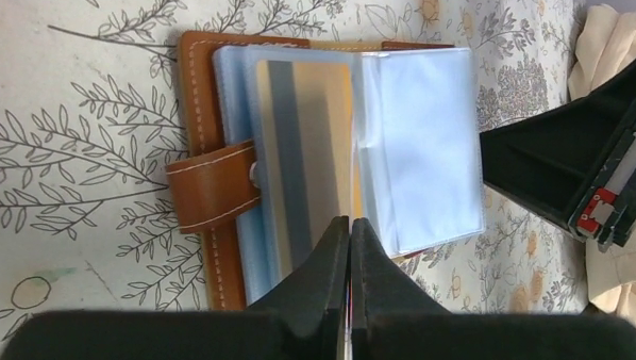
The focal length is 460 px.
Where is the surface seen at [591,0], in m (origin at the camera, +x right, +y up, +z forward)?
(0.318, 0.209, 0.497)

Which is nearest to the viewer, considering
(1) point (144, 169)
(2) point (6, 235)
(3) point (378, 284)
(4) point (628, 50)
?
(3) point (378, 284)

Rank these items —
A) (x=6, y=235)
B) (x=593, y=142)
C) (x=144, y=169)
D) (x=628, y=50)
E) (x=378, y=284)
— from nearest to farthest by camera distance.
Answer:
1. (x=378, y=284)
2. (x=6, y=235)
3. (x=144, y=169)
4. (x=593, y=142)
5. (x=628, y=50)

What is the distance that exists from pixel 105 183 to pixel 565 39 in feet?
1.45

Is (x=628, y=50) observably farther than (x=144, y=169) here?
Yes

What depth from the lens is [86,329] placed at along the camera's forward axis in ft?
0.11

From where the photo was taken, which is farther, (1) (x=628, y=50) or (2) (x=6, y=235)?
(1) (x=628, y=50)

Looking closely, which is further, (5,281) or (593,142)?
(593,142)

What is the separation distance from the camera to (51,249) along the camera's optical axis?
12.7 centimetres

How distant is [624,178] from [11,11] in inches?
8.77

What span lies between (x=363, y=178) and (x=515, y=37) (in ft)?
0.75

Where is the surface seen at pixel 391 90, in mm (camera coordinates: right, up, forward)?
(33, 39, 198)

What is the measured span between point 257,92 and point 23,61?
6.6cm

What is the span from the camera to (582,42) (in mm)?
430

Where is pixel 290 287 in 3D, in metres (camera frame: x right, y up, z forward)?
(-0.005, -0.021, 0.090)

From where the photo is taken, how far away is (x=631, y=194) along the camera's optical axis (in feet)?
0.59

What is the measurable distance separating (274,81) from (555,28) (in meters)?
0.36

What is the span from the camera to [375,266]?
0.10 meters

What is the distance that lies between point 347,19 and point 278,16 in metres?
0.04

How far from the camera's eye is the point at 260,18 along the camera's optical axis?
0.563ft

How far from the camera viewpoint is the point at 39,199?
0.12 m

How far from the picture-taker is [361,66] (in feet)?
0.63

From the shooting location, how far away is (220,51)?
0.503 ft
